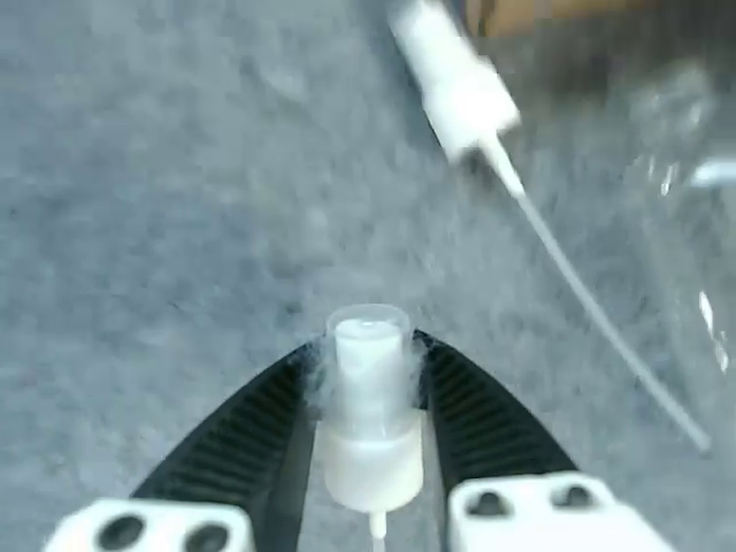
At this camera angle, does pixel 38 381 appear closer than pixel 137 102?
No

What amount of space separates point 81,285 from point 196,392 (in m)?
0.054

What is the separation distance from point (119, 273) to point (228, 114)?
6.5 centimetres

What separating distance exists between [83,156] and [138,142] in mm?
20

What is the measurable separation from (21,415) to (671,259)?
22.8 cm

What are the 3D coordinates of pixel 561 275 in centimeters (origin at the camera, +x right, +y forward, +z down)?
(6.1, 16.4, 0.0)

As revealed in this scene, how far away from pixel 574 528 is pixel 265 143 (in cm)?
13.5

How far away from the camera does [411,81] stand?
15.8 cm

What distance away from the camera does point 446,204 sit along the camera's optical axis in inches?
6.43

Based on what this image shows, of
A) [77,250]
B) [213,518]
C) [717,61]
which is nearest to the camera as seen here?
[213,518]

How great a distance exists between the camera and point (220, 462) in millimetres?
90

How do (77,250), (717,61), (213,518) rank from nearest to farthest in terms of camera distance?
(213,518) → (717,61) → (77,250)

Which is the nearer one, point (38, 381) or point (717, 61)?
point (717, 61)

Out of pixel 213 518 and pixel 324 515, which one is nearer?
pixel 213 518

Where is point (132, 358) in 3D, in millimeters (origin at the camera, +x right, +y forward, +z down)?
(-81, 181, 29)

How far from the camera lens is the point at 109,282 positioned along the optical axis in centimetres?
17.7

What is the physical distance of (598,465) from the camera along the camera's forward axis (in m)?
0.173

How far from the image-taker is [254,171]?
16.7 centimetres

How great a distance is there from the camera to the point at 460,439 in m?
0.096

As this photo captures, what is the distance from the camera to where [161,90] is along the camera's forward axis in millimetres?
165

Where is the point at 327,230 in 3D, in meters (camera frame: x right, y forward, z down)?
(-0.013, 0.168, -0.014)

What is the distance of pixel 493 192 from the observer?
161mm

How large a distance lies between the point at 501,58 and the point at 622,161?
0.156 ft
